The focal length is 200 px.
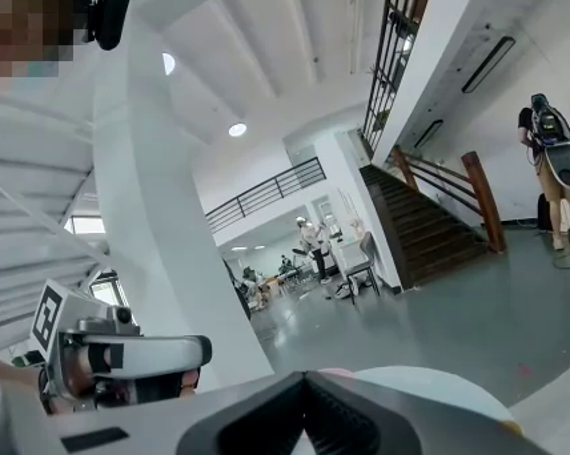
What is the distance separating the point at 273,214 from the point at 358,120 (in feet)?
14.62

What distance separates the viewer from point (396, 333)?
4.226ft

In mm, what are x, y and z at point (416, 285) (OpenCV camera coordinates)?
(1596, 652, 2060)

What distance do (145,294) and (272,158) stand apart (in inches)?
285.54

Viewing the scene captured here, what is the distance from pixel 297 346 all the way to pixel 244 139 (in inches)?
287.04

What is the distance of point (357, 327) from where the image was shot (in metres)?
1.69

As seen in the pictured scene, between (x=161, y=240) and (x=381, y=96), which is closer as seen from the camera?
(x=161, y=240)

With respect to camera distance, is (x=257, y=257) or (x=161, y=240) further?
(x=257, y=257)

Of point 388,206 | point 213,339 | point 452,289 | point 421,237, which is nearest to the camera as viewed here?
point 213,339

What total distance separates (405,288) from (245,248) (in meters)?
6.21

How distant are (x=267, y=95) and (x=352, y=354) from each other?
7994 millimetres

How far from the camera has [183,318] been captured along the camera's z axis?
0.44 metres

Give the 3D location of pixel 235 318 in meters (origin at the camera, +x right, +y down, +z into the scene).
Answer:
(-0.169, 0.292, 0.601)

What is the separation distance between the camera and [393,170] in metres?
5.21

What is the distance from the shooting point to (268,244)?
762.3cm

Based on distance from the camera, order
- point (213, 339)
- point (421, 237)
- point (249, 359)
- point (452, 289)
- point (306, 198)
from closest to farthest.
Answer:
point (213, 339) < point (249, 359) < point (452, 289) < point (421, 237) < point (306, 198)

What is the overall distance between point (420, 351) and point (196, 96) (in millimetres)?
7181

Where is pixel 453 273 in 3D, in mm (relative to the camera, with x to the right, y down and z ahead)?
(2011, 463, 1880)

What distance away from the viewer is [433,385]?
30.7 cm

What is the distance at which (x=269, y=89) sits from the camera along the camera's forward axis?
638.9 centimetres

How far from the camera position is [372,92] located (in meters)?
4.30

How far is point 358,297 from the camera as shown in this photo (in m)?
2.59

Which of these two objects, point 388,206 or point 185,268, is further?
point 388,206
